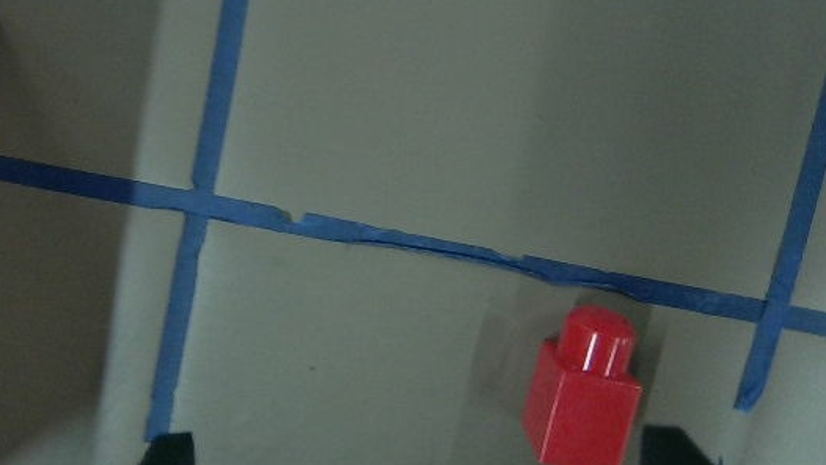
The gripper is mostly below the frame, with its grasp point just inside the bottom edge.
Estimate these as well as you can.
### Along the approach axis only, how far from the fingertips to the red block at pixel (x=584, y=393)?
10.5 cm

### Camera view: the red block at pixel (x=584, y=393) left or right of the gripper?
right

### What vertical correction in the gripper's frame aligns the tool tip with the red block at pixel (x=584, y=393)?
3.1 cm down

